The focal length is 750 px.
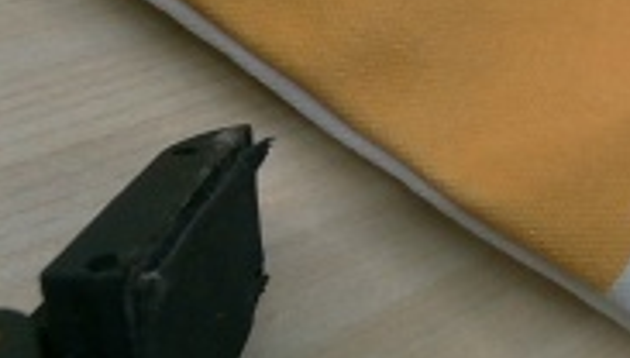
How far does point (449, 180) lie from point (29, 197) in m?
0.067

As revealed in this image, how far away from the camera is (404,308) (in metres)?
0.129

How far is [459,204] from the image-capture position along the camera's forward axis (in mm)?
131

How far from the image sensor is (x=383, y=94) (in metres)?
0.136

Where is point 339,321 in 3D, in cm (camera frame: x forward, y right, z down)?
(12.6, 0.5, 2.3)

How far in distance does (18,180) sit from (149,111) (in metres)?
0.022

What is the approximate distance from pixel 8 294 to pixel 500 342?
78mm

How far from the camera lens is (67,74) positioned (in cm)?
12.9

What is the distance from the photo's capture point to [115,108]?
0.425ft

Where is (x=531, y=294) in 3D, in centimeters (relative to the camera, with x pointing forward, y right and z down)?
(13.4, 4.0, 2.1)

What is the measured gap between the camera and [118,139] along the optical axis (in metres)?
0.128

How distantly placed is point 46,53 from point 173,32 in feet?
0.067

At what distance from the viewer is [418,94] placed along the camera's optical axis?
13.7 centimetres

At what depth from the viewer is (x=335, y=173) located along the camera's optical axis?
13.4 cm

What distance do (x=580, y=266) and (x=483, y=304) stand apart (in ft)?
0.062

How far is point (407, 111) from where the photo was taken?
13.6cm

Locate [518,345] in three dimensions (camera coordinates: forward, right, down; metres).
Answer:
(0.131, 0.036, 0.030)

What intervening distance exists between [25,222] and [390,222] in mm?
57
